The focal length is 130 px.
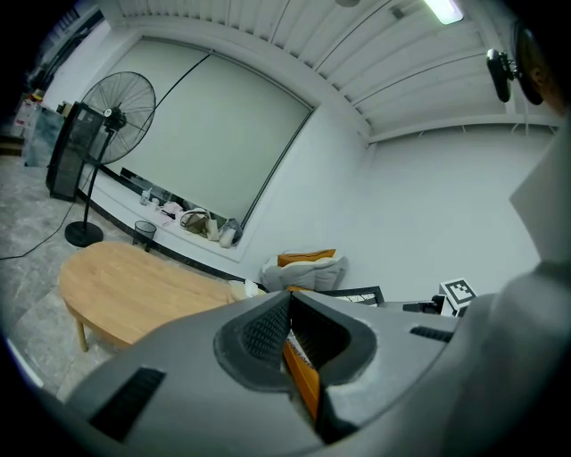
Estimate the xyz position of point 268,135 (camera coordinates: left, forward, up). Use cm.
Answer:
(22.4, 143.7, 110.7)

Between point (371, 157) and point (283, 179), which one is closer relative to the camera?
point (283, 179)

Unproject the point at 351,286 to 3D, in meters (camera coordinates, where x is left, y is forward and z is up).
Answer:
(-0.632, 1.186, -0.592)

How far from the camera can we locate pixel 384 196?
1.298 meters

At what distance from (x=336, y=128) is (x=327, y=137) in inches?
8.74

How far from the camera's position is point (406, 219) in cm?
101.4

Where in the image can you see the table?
(134, 286)

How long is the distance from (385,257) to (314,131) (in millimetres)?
1594

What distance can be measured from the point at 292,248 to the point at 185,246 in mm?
1186

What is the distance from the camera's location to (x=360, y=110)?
1.452 meters

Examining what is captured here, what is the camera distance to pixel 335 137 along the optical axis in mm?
1539

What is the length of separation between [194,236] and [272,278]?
900mm

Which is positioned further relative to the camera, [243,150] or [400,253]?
[243,150]

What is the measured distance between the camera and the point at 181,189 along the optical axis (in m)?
1.235

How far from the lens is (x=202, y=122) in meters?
1.122

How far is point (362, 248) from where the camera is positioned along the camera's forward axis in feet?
4.202

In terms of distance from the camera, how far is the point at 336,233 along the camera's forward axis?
65.41 inches

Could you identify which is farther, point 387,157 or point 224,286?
point 387,157
